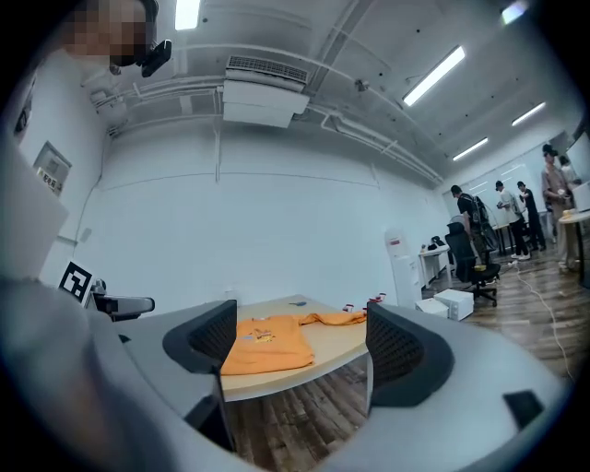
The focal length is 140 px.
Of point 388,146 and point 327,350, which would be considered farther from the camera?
point 388,146

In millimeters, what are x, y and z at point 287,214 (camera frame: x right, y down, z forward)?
(-97, -239, 1519)

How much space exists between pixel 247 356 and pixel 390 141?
313.7 cm

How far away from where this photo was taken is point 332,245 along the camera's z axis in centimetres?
161.5

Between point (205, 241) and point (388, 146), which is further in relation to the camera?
point (388, 146)

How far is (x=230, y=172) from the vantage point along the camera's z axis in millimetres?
1418

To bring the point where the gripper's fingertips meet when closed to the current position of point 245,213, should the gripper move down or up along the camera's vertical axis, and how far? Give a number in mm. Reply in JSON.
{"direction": "up", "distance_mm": 283}

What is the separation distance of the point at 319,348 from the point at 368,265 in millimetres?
1605

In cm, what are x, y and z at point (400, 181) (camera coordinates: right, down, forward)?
(251.5, -132.3, 277.2)

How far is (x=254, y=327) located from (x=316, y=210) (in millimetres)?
1381

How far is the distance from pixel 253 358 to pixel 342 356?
29.1cm

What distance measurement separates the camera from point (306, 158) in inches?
73.31

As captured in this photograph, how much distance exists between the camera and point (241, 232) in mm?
1303

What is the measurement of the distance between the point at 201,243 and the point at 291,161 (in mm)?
1478

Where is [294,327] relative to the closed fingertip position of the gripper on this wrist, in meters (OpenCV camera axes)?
(0.000, 0.367, 0.465)

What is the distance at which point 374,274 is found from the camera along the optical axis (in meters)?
1.738

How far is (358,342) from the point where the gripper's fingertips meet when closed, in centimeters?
47.1

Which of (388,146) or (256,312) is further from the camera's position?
(388,146)

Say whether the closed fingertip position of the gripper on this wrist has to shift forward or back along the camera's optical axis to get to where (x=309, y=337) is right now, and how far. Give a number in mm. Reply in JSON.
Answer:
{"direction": "forward", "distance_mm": 378}

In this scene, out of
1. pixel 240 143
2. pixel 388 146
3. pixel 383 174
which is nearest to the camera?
pixel 240 143

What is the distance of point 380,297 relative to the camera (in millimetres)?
1365

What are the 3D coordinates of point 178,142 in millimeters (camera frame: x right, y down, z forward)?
(-1503, -1199, 1264)

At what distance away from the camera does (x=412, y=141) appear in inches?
108.28

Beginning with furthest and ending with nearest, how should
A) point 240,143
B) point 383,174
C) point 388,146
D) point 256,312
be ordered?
1. point 383,174
2. point 388,146
3. point 240,143
4. point 256,312

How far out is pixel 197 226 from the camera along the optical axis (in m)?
1.172

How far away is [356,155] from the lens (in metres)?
2.343

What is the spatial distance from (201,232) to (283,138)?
1.718 metres
